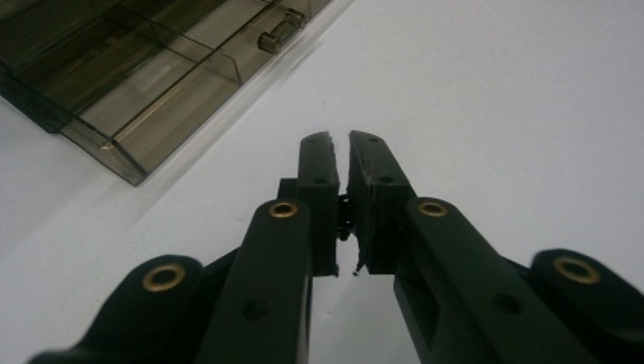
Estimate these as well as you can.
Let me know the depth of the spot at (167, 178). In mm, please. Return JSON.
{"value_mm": 159}
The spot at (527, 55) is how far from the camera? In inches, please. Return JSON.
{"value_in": 7.6}
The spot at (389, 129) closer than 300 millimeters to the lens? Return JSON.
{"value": true}
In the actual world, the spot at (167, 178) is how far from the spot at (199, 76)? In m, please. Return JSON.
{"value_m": 0.051}
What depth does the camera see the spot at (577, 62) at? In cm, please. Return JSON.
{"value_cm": 18.8}
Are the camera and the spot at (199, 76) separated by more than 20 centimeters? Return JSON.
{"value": false}
